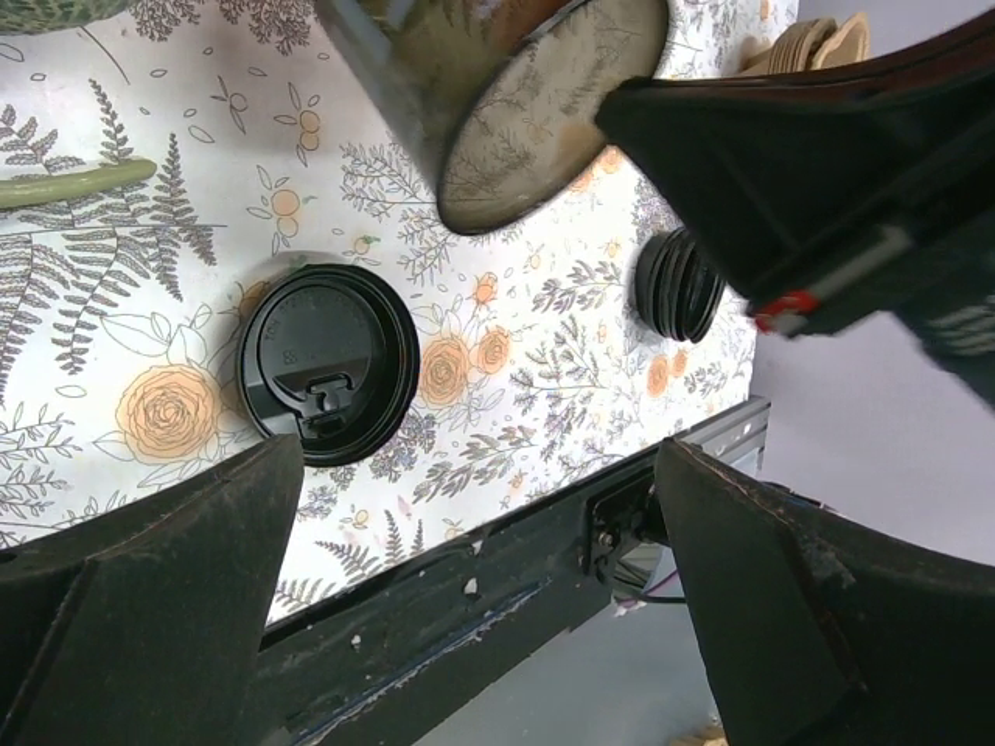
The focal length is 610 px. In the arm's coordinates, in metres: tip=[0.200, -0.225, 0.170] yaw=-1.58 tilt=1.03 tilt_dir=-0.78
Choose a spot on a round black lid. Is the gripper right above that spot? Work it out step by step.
Round black lid: pixel (330, 356)
Where the gripper would land: (200, 370)
Offset right in the image ≈ 0.057 m
Offset up in the image ≈ -0.001 m
Image right, in the arm's axes = (cos(yaw), sin(yaw)) = (cos(-1.58), sin(-1.58)) = (-0.009, -1.000)
Image up, in the arm's axes = (-sin(yaw), cos(yaw)) = (1.000, -0.009)
Move = offset right * image right + offset up * image up = 0.057 * (-0.009, -1.000) + (-0.001) * (1.000, -0.009) = (-0.002, -0.057) m
New position = tip + move = (0.200, -0.225) + (-0.002, -0.057) = (0.198, -0.282) m
Length of the move = sqrt((-0.002)^2 + (-0.057)^2) = 0.057 m
Lined up (within 0.02 m)? 0.057 >= 0.02, so no
